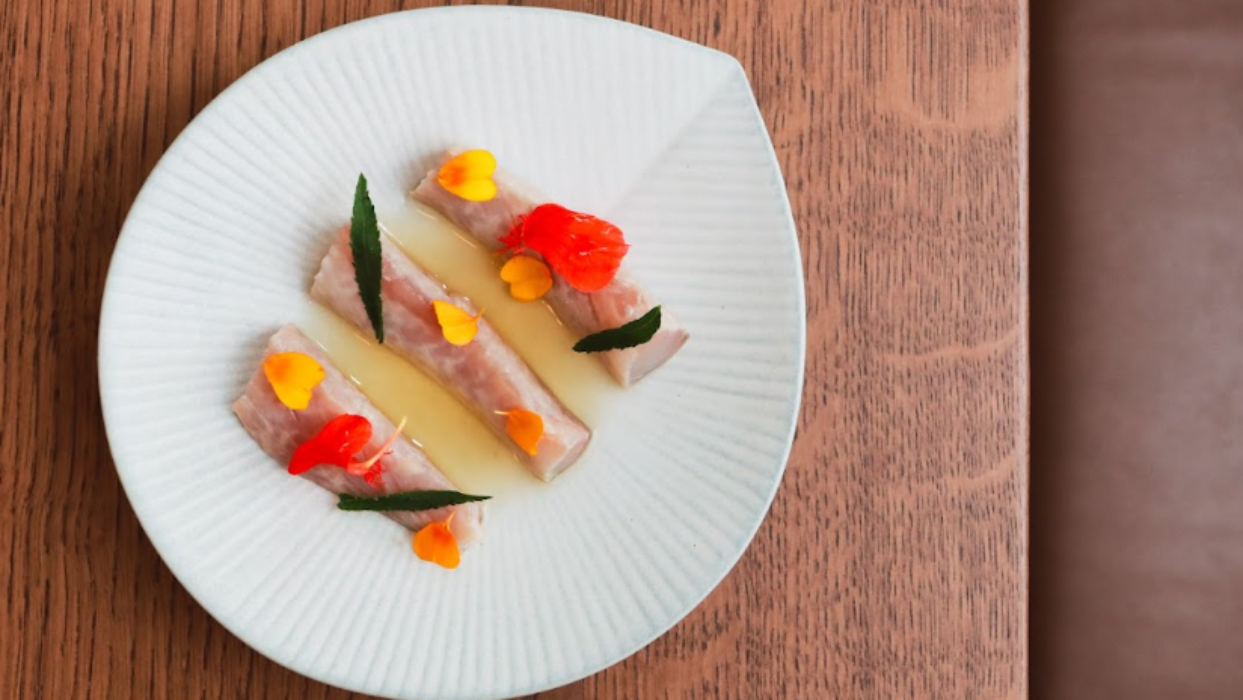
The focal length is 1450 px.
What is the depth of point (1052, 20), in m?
0.455
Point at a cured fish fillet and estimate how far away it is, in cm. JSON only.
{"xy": [450, 362], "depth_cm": 42.7}
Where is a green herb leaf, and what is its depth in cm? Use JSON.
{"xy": [367, 257], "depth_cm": 41.2}
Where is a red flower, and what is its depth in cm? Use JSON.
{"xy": [570, 245], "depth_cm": 41.5}
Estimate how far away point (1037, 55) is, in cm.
45.6
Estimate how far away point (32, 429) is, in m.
0.428
